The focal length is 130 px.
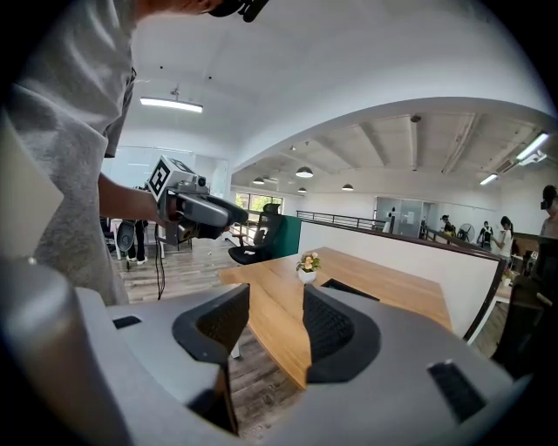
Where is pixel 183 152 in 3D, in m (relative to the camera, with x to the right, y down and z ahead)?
(-2.448, -1.702, 2.686)

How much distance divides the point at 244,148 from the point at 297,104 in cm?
187.4

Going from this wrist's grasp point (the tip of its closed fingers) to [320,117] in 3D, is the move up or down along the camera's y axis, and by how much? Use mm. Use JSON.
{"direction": "up", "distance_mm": 1301}

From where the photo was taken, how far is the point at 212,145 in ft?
10.122

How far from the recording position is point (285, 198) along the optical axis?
23.284 ft

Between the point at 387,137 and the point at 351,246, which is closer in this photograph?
the point at 351,246

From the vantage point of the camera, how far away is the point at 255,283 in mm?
571

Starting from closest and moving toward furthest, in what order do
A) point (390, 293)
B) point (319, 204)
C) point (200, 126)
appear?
point (390, 293), point (200, 126), point (319, 204)

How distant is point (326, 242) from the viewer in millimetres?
1269

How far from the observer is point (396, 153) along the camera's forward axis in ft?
11.713

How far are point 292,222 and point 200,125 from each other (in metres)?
3.598

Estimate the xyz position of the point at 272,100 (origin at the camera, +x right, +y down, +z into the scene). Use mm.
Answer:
(-157, -2459, 2159)

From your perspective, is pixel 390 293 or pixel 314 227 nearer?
pixel 390 293

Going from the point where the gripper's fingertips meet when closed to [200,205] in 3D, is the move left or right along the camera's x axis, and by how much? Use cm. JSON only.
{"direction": "left", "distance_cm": 11.3}

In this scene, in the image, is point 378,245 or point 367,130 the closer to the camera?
point 378,245

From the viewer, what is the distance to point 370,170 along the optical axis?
5.261 meters

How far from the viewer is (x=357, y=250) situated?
1.023 metres

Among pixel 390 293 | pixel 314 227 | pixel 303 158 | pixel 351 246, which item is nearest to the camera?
pixel 390 293

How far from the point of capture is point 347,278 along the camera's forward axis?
67.4 centimetres

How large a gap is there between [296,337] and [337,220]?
704.1 cm

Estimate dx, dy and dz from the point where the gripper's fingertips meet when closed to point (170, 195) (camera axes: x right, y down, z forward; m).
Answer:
(-0.184, -0.095, 0.082)

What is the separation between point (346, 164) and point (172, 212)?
6540 millimetres

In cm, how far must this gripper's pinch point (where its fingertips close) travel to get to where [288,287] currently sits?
53.5

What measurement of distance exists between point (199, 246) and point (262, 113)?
3.457m

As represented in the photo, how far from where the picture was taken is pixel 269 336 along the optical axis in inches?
12.03

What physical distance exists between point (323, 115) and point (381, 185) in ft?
17.933

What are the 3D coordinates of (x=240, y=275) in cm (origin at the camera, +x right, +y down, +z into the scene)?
(-20.1, 28.2, 61.9)
